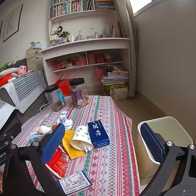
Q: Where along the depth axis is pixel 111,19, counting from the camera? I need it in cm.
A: 104.4
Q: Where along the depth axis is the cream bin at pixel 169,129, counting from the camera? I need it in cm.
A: 35.7
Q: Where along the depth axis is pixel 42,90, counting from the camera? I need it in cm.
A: 113.6
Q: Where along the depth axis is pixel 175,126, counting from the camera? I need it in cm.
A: 32.3
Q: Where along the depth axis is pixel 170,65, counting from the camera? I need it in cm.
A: 51.5
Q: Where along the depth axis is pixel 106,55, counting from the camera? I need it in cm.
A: 113.2
